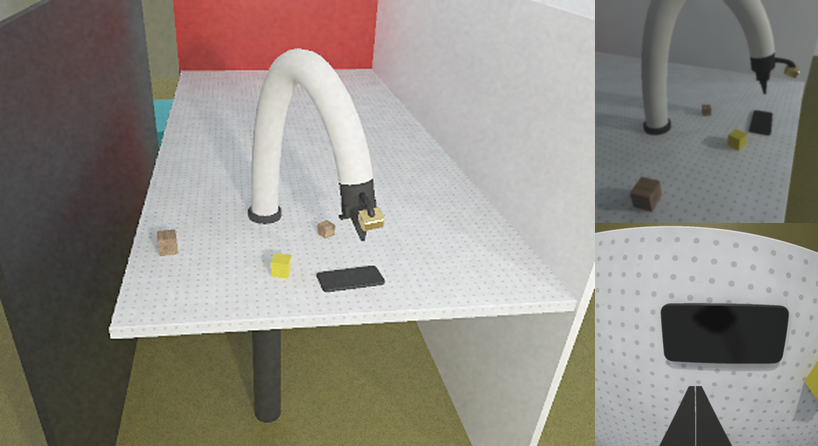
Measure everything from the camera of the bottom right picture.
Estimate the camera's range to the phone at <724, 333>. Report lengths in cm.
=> 17.7 cm.
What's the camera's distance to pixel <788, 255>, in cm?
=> 15.3 cm.
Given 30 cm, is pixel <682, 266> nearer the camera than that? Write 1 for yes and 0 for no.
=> 1
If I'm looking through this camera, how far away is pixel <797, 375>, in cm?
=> 19.9 cm.
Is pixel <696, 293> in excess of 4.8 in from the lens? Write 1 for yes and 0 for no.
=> 1
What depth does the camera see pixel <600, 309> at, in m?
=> 0.186 m.
